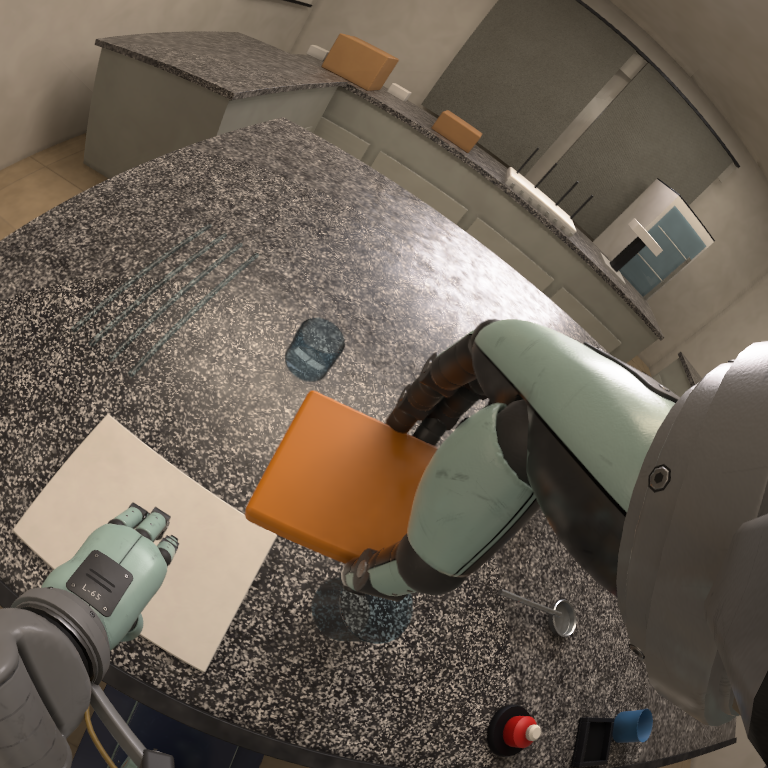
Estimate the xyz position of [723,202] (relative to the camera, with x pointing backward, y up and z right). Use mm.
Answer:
(-3303, 2249, 4206)

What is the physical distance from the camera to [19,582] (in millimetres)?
332

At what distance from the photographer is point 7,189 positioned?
1419mm

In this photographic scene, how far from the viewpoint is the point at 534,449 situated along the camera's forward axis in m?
0.076

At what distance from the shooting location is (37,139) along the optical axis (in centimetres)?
158.1

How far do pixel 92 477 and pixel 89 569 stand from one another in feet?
1.246

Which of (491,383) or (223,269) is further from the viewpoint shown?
(223,269)

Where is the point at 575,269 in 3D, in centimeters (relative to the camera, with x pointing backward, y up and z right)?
(-302.2, 97.1, 162.4)

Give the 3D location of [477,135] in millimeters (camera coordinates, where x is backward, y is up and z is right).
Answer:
(-2628, 1931, 727)

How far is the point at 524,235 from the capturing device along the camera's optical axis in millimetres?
2977

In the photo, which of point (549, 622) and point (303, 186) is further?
point (303, 186)

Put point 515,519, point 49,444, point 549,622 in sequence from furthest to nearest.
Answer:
1. point 549,622
2. point 49,444
3. point 515,519

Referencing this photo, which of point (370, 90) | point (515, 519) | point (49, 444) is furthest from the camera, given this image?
point (370, 90)

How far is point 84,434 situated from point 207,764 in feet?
3.315

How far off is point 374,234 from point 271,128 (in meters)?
0.721

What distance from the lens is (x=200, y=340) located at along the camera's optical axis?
0.707m

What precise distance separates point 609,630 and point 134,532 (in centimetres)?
113.2

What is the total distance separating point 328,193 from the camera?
1257mm

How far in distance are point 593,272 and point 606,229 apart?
1389 millimetres

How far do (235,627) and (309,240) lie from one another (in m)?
0.947

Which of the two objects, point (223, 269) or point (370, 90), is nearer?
point (223, 269)

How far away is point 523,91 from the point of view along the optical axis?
3.249 meters

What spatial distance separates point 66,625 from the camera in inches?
5.14
